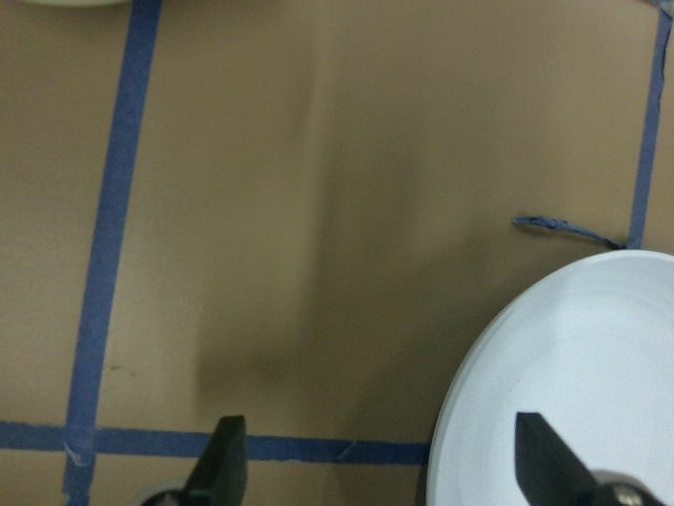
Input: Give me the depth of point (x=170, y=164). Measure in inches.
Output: It's 8 in away.
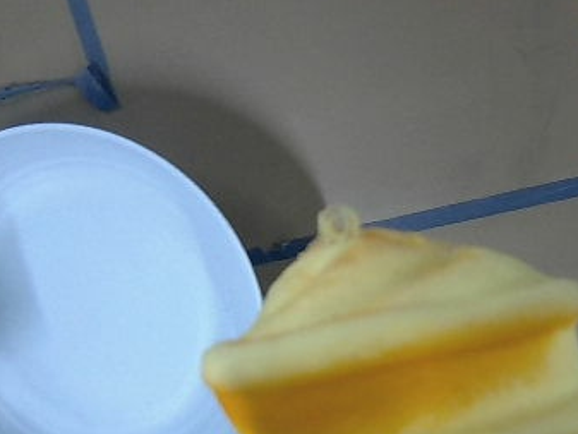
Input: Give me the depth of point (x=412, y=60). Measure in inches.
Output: It's 15 in away.
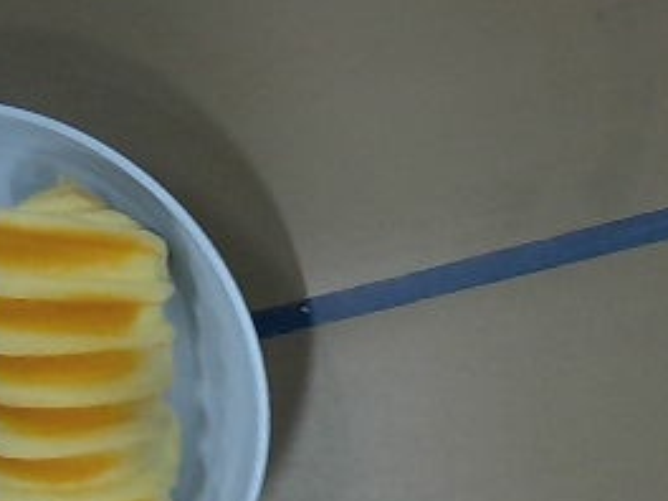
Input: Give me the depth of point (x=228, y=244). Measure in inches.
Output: It's 15 in away.
